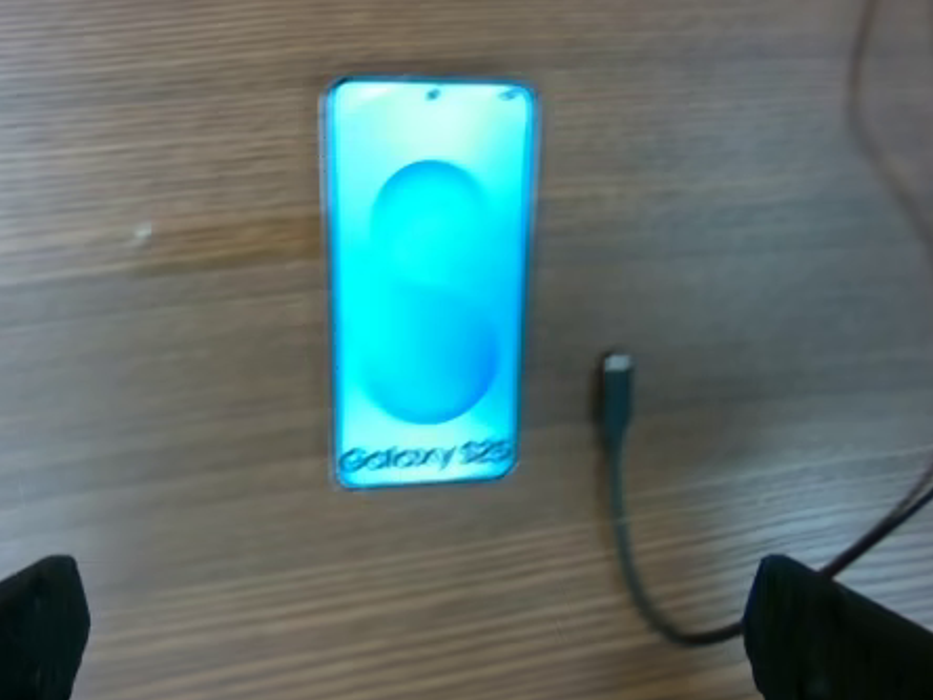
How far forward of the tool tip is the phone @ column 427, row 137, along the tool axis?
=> 16.5 cm
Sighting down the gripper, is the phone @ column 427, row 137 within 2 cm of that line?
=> Nope
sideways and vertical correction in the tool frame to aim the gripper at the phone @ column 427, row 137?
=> Right: 0.2 cm; up: 3.6 cm
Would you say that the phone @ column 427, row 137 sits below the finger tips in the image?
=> Nope
